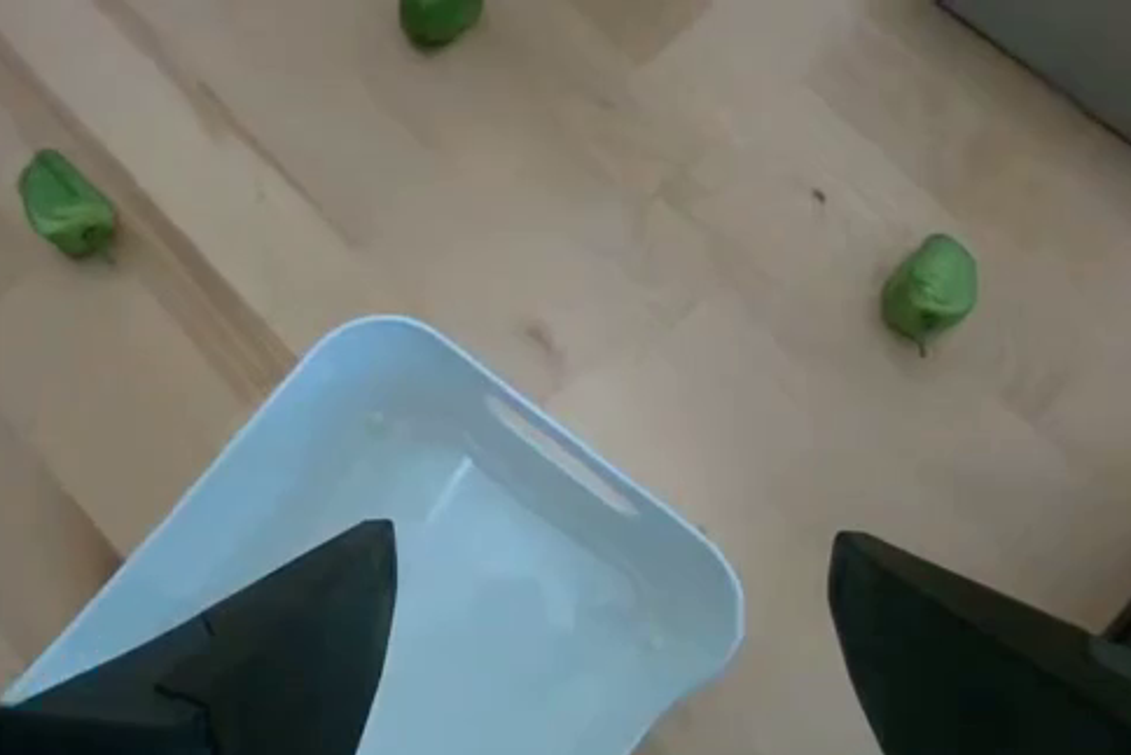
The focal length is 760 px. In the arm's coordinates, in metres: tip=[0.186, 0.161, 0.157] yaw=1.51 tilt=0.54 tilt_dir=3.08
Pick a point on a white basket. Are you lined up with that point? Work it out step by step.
White basket: at (571, 599)
Where the gripper would land: (580, 559)
Error right in the picture ≈ -0.003 m
Error up in the picture ≈ -0.014 m
Picture right, in the arm's axes = (cos(yaw), sin(yaw)) = (cos(1.51), sin(1.51)) = (0.061, 0.998)
Picture up, in the arm's axes = (-sin(yaw), cos(yaw)) = (-0.998, 0.061)
Move = error right · picture right + error up · picture up = -0.003 · (0.061, 0.998) + (-0.014) · (-0.998, 0.061) = (0.014, -0.004) m
New position = tip + move = (0.186, 0.161) + (0.014, -0.004) = (0.200, 0.157) m
Distance to move = √(0.014² + (-0.004)²) = 0.015 m
Lined up (within 0.02 m)? 0.015 < 0.02, so yes
